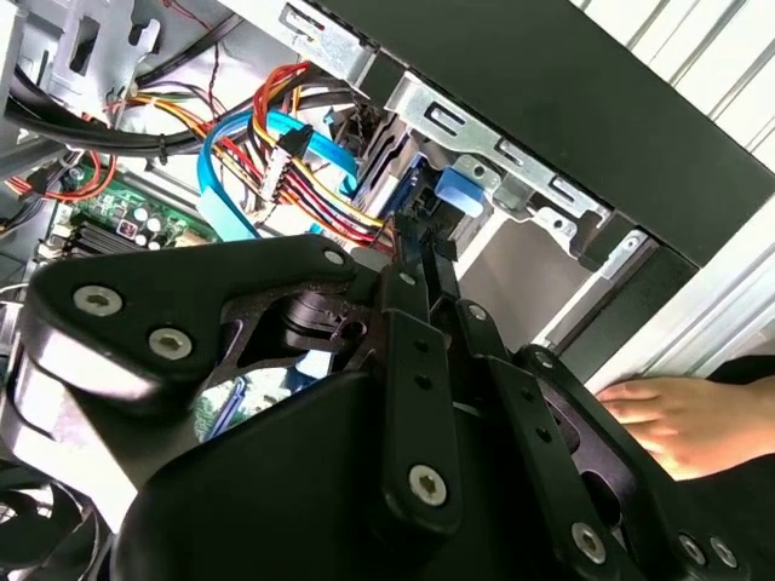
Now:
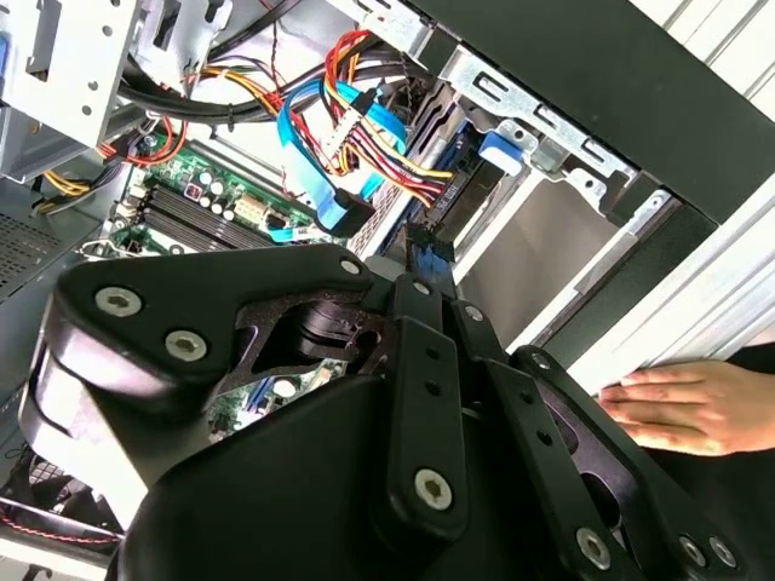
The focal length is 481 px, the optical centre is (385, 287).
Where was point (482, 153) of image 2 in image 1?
[439, 192]
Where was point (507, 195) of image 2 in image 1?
[469, 236]
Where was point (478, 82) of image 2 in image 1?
[430, 114]
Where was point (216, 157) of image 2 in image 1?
[152, 191]
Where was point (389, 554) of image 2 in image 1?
on the gripper
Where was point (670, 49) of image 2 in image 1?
[643, 79]
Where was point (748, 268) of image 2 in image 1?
[715, 294]
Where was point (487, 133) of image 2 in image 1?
[443, 170]
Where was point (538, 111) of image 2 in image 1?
[499, 146]
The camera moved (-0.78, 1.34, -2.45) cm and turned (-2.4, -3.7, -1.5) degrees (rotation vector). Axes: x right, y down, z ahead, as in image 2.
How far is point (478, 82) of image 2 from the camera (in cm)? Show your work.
Same point in image 1: (430, 114)
Lens distortion: small
With the camera's turn undone = (430, 114) rotated by (2.4, 3.7, 1.5) degrees = (467, 91)
Shift in x = 467 - 478 = -11 px
Pixels from centre = 467 - 385 = 82 px
Depth = (focal length · move right - pixels from centre · move ahead) / shift = (481 · (-0.78) - 82 · (-2.45)) / (-11) = (-375.18 - (-200.9)) / (-11) = -174.28 / (-11) = 15.8 cm
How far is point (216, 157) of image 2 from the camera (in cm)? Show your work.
Same point in image 1: (152, 191)
Lens distortion: small
With the camera's turn undone = (152, 191) rotated by (2.4, 3.7, 1.5) degrees = (190, 167)
Shift in x = 190 - 216 = -26 px
Pixels from centre = 190 - 385 = -195 px
Depth = (focal length · move right - pixels from centre · move ahead) / shift = (481 · (-0.78) - (-195) · (-2.45)) / (-26) = (-375.18 - 477.75) / (-26) = -852.93 / (-26) = 32.8 cm
